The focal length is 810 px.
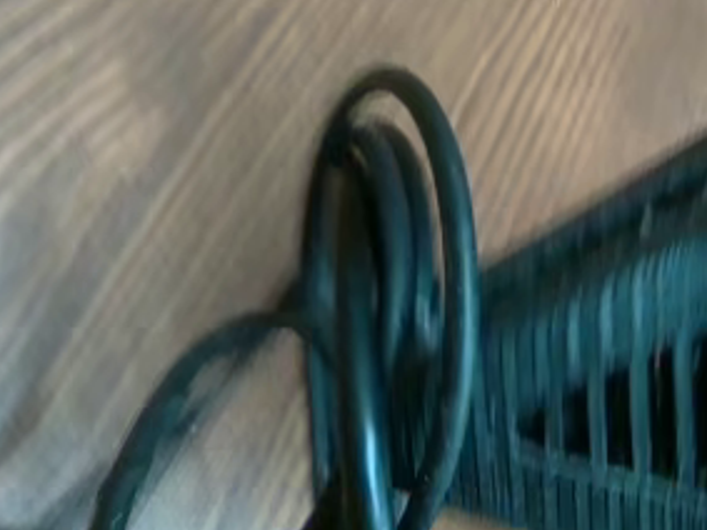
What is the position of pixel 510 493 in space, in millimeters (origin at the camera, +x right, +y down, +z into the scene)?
(18, 26, 89)

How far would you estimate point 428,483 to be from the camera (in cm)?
8.7

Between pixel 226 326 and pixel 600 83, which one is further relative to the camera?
pixel 600 83

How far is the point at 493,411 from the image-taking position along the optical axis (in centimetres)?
8.8

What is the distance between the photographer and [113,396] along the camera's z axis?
0.257 meters

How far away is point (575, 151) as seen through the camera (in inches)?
17.09

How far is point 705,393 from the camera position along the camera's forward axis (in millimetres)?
86

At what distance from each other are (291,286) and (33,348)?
0.096 meters

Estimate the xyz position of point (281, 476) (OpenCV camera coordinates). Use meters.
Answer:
(-0.026, 0.076, 0.292)

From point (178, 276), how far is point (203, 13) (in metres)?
0.096

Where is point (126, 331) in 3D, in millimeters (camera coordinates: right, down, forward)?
(-73, 21, 263)

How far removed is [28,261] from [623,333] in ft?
0.676

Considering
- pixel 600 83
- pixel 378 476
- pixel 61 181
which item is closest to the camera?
pixel 378 476

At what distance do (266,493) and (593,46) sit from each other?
31.4 cm

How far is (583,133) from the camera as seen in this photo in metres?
0.441

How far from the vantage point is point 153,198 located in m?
0.275

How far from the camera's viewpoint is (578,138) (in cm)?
43.7

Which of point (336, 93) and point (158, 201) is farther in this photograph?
point (336, 93)

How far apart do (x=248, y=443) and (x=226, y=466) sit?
0.038 ft

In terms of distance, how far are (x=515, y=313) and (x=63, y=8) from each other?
0.738ft

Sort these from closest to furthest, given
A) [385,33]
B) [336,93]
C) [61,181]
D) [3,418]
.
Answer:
[3,418] → [61,181] → [336,93] → [385,33]

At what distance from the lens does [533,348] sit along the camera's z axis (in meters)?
0.086

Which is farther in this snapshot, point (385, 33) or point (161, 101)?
point (385, 33)
